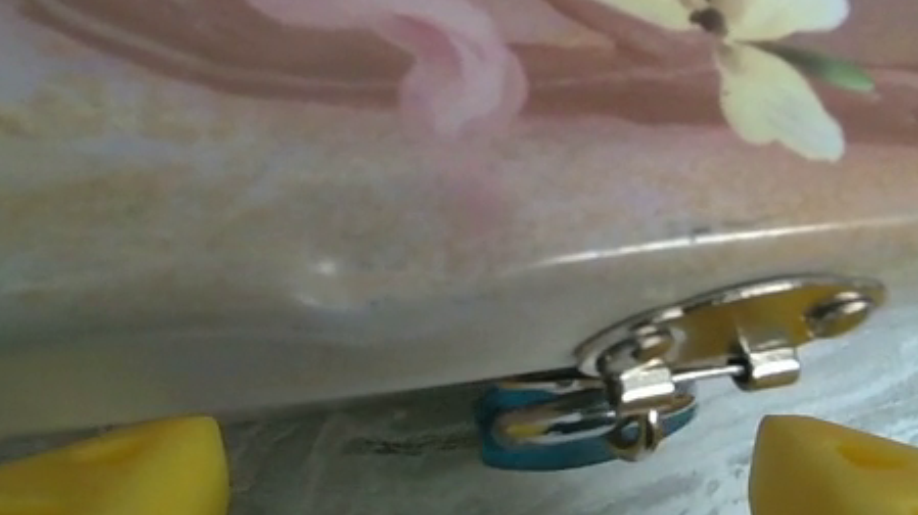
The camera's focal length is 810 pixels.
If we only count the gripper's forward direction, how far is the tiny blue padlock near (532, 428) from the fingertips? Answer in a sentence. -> The forward distance from the fingertips along the gripper's axis to the tiny blue padlock near (532, 428) is 1.2 centimetres.
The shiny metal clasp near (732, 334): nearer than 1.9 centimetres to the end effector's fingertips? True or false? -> False.
